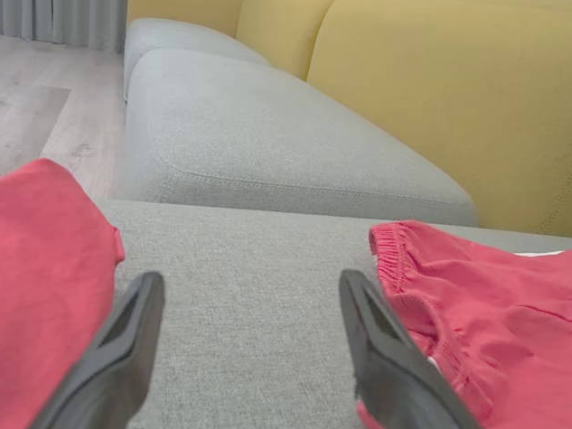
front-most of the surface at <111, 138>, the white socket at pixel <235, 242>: No white socket in view.
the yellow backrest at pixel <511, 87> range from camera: 31.9 inches.
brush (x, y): No brush in view.
